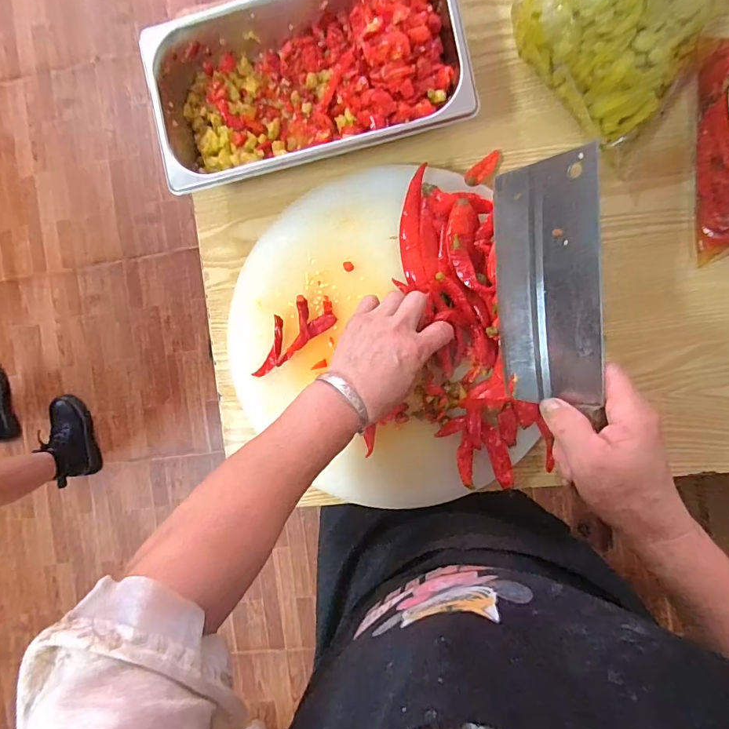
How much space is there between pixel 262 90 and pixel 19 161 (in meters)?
1.29

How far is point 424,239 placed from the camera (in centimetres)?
46.0

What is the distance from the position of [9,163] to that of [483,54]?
1.64 meters

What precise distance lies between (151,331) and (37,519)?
68.1 cm

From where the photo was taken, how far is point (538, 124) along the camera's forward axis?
1.537 feet

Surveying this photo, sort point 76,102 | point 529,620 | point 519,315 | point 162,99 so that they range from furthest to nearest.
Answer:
point 76,102, point 162,99, point 519,315, point 529,620

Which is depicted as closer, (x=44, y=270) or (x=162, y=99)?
(x=162, y=99)

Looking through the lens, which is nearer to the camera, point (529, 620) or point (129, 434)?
point (529, 620)

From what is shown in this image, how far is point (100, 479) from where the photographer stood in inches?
52.87

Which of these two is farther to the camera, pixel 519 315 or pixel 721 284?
pixel 721 284

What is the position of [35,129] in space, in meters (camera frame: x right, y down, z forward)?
(-1.010, -0.720, 1.318)

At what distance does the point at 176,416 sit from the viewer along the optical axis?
51.83 inches

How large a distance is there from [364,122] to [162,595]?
0.45 m

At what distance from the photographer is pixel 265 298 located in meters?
0.49

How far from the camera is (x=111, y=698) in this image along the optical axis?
211mm

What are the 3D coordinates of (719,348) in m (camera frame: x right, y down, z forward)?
(0.372, -0.018, 0.469)

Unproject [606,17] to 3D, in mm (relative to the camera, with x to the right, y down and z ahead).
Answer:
(207, -296, 377)

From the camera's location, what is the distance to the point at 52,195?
132.6cm

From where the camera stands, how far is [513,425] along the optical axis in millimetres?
463

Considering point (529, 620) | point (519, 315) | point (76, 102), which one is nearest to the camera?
point (529, 620)

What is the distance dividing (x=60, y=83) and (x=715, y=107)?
1637mm

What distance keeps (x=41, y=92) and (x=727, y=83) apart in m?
1.71

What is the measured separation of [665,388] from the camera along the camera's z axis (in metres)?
0.48
